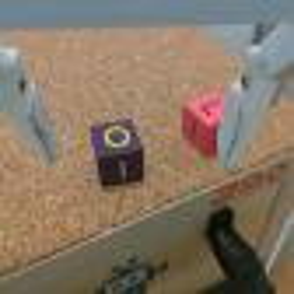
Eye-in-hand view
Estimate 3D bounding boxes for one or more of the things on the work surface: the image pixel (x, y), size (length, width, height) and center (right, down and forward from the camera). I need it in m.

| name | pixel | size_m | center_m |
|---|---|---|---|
| dark purple cube | [117, 145] | [0.036, 0.036, 0.035] | [-0.023, 0.006, 0.292] |
| red cube | [201, 117] | [0.037, 0.035, 0.036] | [0.054, -0.019, 0.316] |

